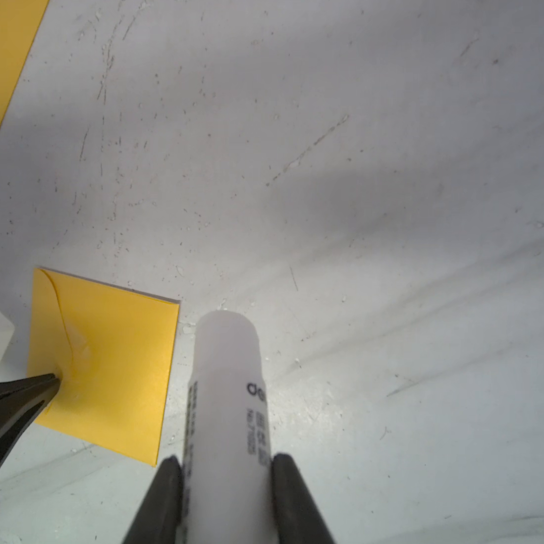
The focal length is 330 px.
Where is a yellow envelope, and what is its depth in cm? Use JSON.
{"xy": [102, 330], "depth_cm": 23.0}
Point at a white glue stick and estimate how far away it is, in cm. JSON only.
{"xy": [227, 536], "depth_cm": 6.9}
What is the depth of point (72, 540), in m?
0.26
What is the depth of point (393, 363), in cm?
19.0
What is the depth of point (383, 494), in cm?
20.0
